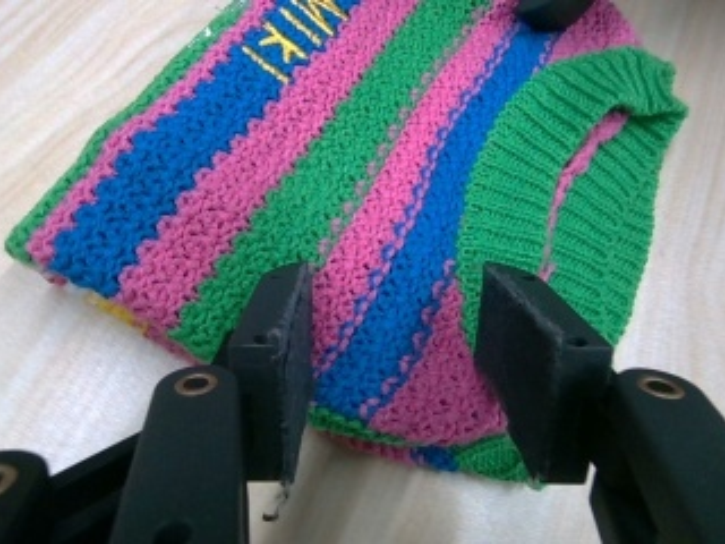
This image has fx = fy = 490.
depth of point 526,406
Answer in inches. 3.1
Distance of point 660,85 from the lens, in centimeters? 14.1
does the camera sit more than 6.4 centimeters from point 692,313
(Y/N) Y
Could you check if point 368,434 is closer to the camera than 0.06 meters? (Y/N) N
